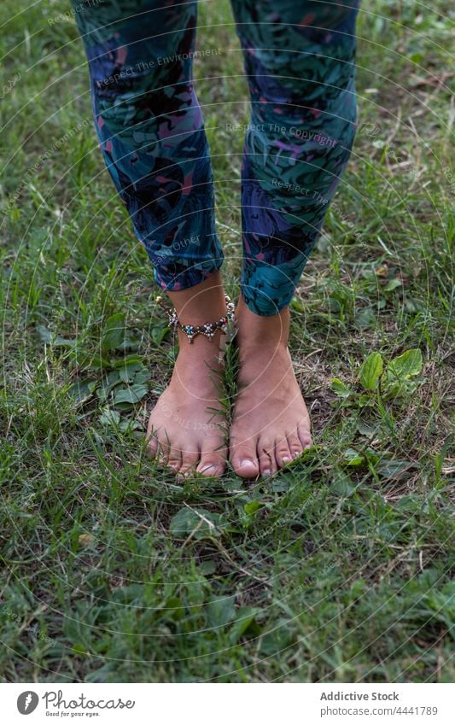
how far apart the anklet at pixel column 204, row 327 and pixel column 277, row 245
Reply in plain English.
The direct distance between the anklet at pixel column 204, row 327 and pixel column 277, row 245 works out to 0.16 m.
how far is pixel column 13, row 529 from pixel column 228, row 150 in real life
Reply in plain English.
Straight-line distance, pixel column 228, row 150 to pixel column 13, row 529: 0.75 m.
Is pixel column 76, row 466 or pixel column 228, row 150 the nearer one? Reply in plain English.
Between pixel column 76, row 466 and pixel column 228, row 150, the one more in the foreground is pixel column 76, row 466.
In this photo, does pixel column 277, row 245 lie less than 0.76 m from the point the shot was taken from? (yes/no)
No.
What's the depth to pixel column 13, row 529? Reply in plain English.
From where the picture was taken, pixel column 13, row 529 is about 1.22 m away.
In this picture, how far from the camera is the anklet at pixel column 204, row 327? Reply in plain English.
The distance from the camera to the anklet at pixel column 204, row 327 comes out to 1.31 m.
